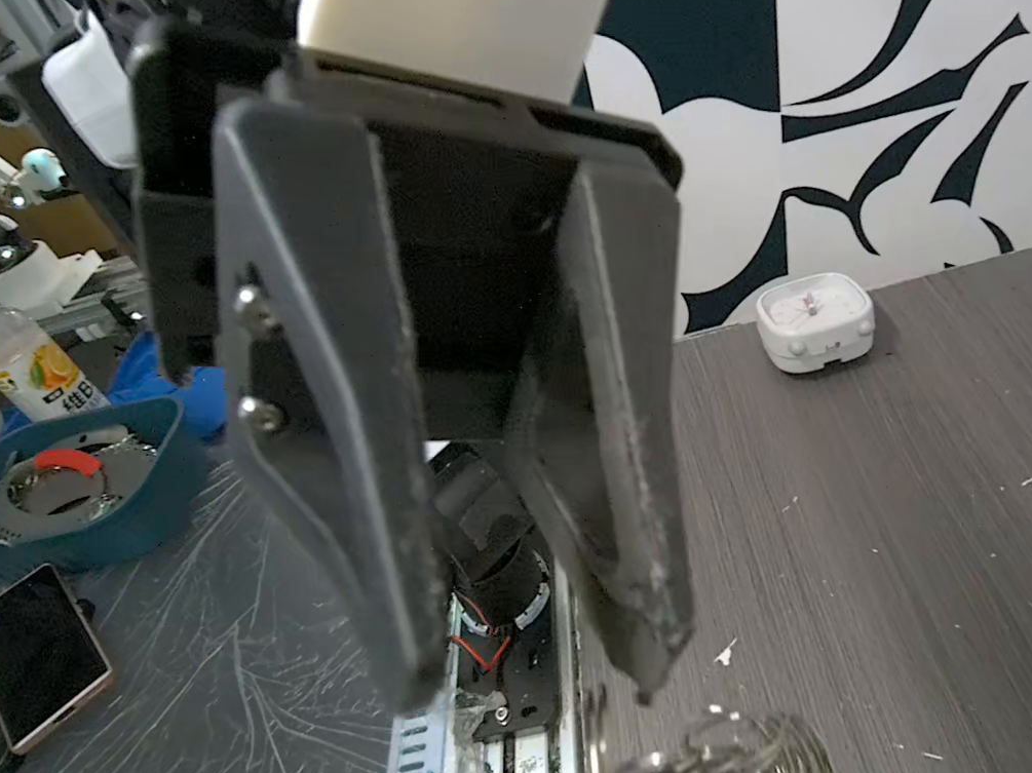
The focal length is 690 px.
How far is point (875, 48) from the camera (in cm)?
59.6
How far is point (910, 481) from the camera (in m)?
0.509
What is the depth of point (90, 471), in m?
0.688
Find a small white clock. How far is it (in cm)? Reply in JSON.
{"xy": [815, 314], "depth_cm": 60.3}
